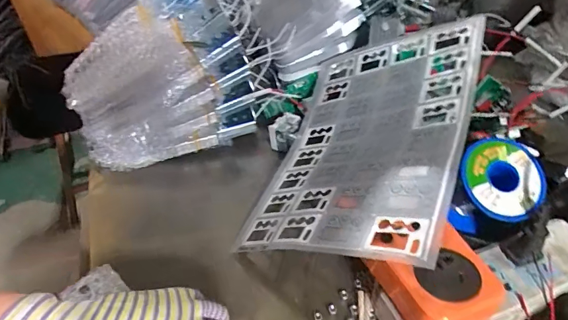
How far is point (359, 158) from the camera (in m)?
0.365
